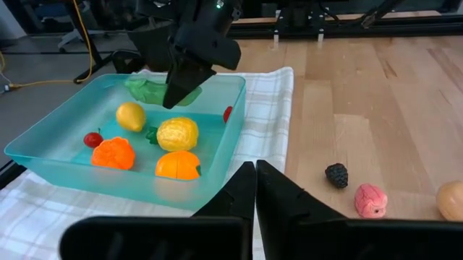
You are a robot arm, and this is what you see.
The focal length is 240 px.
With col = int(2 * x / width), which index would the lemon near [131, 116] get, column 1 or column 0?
Column 0.
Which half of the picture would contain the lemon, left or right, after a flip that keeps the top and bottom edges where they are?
Right.
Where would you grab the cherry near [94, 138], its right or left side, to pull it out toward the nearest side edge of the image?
Left.
